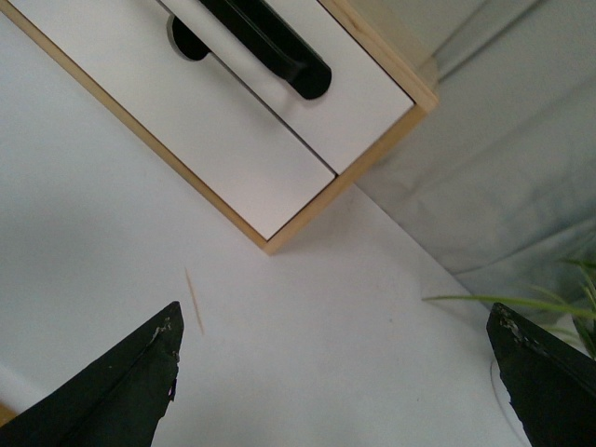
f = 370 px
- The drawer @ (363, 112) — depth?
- Roughly 27.0 cm.
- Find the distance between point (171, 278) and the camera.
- Roughly 29.1 cm.
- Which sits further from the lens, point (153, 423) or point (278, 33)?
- Point (278, 33).
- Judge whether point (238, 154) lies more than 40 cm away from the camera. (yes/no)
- No.
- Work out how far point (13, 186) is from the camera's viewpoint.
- Roughly 25.4 cm.
